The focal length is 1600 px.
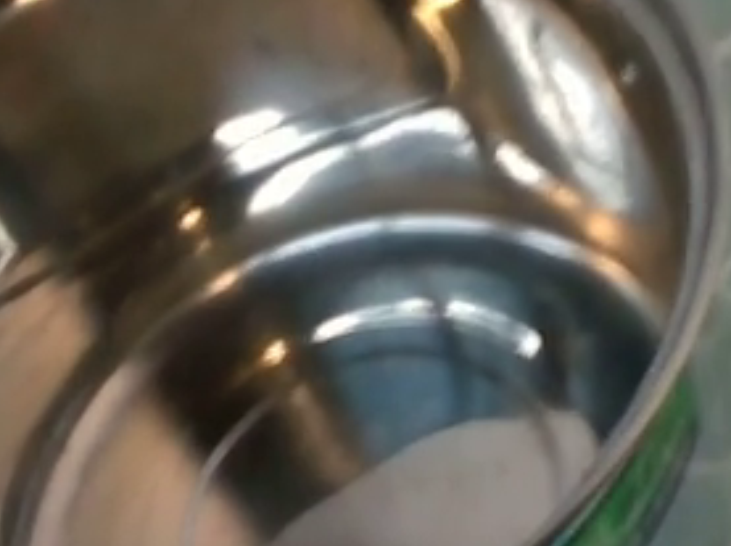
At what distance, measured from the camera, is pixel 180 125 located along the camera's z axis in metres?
0.464

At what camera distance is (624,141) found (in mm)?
404

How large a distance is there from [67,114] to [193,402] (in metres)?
0.092

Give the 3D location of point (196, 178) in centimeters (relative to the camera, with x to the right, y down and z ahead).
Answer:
(-4.8, -2.7, 47.3)

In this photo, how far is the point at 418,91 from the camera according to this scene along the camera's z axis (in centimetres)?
45.2

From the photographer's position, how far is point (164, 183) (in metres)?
0.470

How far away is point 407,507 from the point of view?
44.8 cm

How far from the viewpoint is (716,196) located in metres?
0.308

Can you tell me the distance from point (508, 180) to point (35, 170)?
129 mm

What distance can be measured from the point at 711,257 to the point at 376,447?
0.183m

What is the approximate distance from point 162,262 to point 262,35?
75mm

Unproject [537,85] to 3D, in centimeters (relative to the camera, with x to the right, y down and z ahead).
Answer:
(4.5, -5.0, 42.4)

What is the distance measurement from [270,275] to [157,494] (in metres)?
0.073

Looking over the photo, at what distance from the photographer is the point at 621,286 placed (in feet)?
1.450

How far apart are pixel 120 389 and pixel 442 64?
0.444 feet

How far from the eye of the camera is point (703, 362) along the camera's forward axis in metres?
0.330

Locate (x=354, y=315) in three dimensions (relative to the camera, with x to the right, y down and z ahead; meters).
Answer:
(-0.003, 0.013, 0.481)

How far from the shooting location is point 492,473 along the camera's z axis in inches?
17.52
